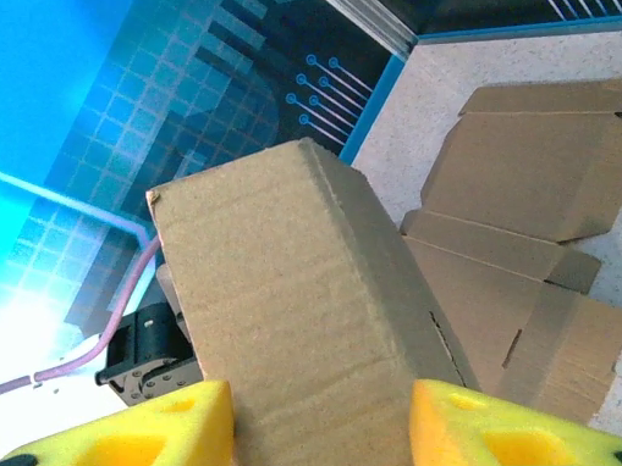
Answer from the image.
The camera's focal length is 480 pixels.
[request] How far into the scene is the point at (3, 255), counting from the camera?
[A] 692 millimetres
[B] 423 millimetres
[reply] A
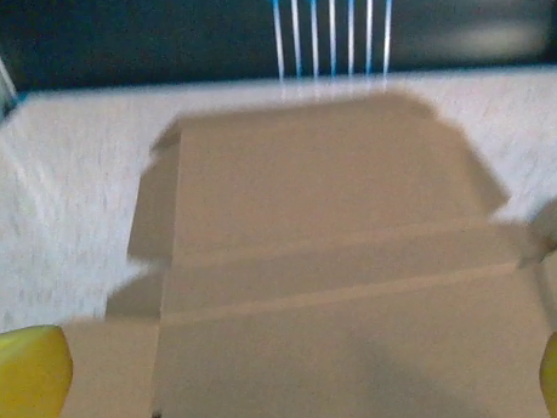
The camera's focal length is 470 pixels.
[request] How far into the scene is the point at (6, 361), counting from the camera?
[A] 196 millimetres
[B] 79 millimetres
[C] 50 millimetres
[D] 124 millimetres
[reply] B
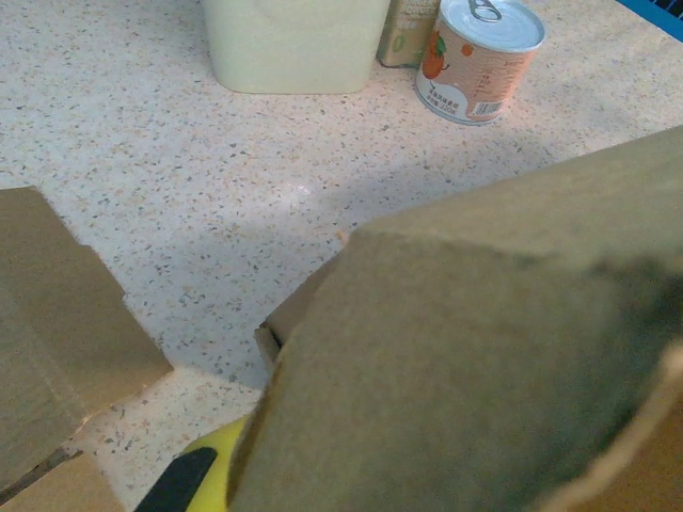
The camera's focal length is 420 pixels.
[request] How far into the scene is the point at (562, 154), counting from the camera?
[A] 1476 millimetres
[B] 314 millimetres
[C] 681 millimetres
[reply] B
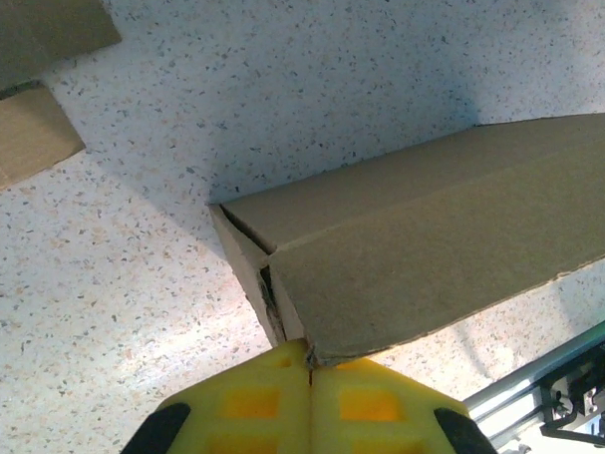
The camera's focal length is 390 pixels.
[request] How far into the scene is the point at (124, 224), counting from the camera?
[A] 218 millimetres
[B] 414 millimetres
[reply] A
